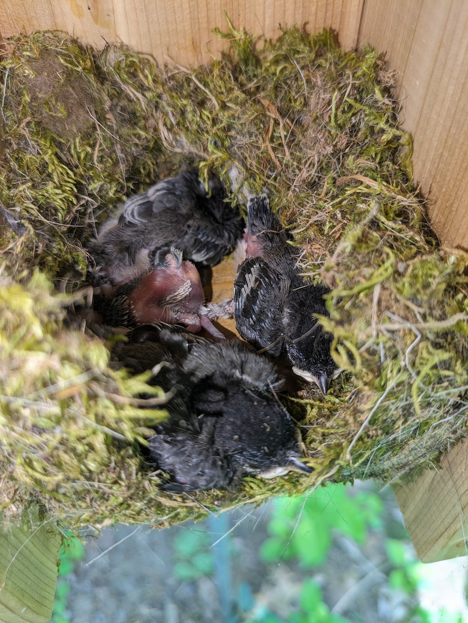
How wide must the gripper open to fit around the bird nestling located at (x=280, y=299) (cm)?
3.4
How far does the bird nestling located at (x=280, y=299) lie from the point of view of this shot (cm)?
18.7
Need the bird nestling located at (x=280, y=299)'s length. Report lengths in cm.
7.7
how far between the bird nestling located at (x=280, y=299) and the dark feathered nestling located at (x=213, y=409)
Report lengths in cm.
4.8
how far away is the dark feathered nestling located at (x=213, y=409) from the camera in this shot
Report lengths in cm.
16.7
